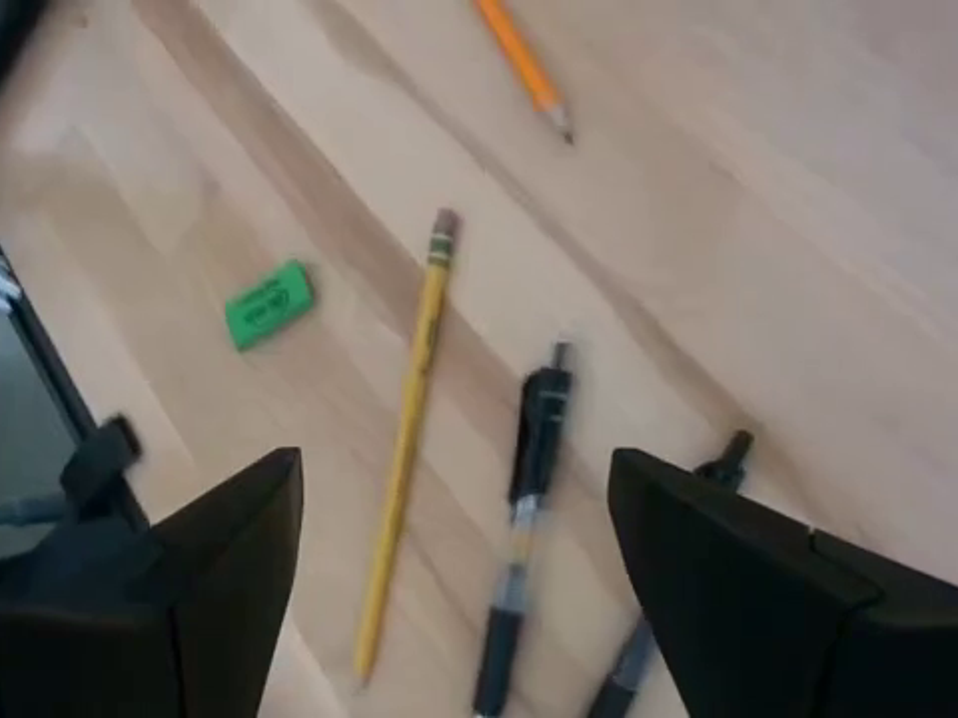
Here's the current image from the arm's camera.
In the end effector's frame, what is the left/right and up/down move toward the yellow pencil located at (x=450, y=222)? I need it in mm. right 11, then up 20
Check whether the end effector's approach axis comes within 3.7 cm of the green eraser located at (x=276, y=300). No.
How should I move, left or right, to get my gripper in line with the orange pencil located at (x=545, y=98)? right
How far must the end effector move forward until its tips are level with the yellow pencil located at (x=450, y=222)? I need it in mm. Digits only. 146
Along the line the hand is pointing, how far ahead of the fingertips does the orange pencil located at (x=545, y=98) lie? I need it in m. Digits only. 0.144
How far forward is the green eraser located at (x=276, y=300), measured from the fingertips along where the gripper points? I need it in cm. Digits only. 16.7
